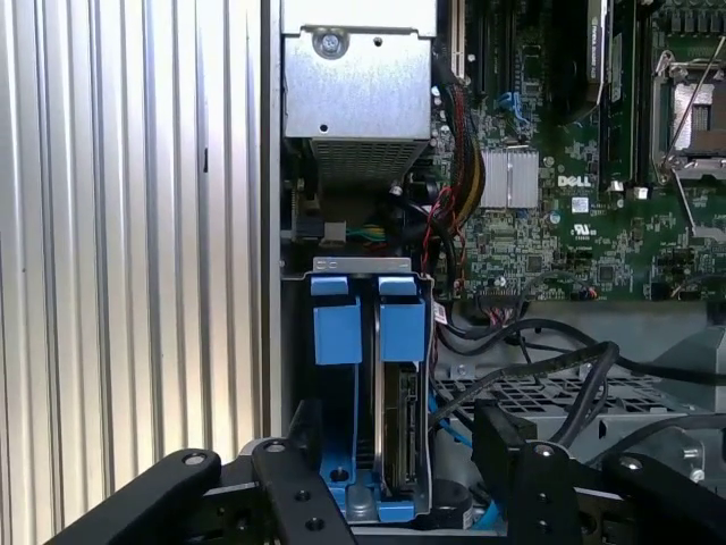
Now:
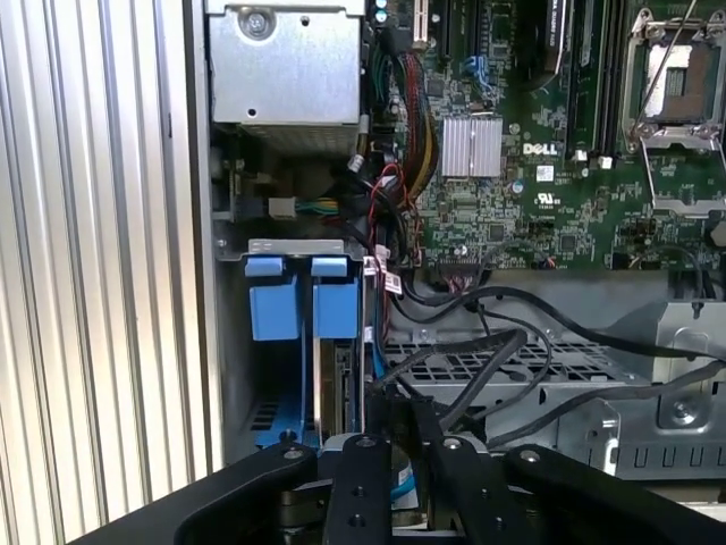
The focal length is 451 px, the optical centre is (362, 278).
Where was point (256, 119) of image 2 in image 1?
[328, 135]
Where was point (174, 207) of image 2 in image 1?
[207, 239]
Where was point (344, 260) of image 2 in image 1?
[411, 279]
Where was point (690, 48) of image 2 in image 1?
[712, 86]
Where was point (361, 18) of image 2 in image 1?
[432, 40]
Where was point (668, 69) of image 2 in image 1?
[693, 106]
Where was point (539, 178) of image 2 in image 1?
[574, 210]
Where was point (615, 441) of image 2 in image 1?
[700, 472]
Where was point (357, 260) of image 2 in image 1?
[425, 279]
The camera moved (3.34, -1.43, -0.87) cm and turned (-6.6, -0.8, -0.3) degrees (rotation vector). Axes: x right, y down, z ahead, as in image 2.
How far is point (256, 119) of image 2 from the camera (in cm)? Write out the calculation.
Same point in image 1: (328, 135)
Lens distortion: small
Without the rotation = (328, 135) rotated by (6.6, 0.8, 0.3) degrees = (334, 75)
Disparity in x = 334 - 256 = 78 px
Pixels from centre = 334 - 362 = -28 px
Depth = (focal length * move right - pixels from centre * move ahead) / disparity = (451 * 3.34 - (-28) * (-0.87)) / 78 = (1506.34 - 24.36) / 78 = 1481.98 / 78 = 19.0 cm
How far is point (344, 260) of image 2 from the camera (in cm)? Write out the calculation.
Same point in image 1: (411, 279)
Lens distortion: small
Without the rotation = (411, 279) rotated by (6.6, 0.8, 0.3) degrees = (418, 227)
Disparity in x = 418 - 344 = 74 px
Pixels from centre = 418 - 362 = 56 px
Depth = (focal length * move right - pixels from centre * move ahead) / disparity = (451 * 3.34 - 56 * (-0.87)) / 74 = (1506.34 - (-48.72)) / 74 = 1555.06 / 74 = 21.0 cm
